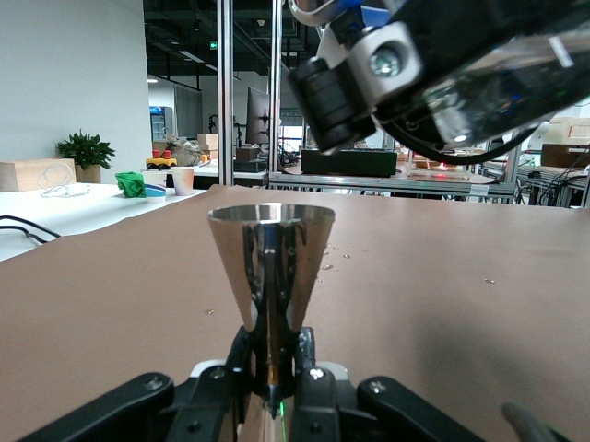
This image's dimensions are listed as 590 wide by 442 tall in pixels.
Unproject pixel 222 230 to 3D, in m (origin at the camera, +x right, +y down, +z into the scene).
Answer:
(-0.023, 0.002, 0.111)

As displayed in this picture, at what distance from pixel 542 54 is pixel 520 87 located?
14 millimetres

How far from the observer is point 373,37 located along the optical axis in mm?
159

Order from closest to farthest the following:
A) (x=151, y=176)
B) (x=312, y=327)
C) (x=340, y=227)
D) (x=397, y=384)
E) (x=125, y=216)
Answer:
(x=397, y=384) < (x=312, y=327) < (x=340, y=227) < (x=125, y=216) < (x=151, y=176)

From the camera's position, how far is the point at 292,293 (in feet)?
0.375

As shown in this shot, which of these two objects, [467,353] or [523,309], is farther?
[523,309]

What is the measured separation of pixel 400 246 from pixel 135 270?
0.436m

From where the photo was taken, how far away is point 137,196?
3.546 feet

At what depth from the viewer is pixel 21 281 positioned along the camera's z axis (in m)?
0.436

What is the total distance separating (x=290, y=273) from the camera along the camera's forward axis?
11.1 cm

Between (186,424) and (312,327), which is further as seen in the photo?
(312,327)

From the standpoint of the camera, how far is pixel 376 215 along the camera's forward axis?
896 mm

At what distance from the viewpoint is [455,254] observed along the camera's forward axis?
0.603 meters

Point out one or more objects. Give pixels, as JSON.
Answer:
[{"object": "clear cup", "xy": [501, 83]}]

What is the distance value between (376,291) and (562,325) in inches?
7.74

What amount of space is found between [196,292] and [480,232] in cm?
60.6

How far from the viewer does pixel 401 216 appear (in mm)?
880

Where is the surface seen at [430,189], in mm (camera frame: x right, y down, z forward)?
(642, -174, 1732)
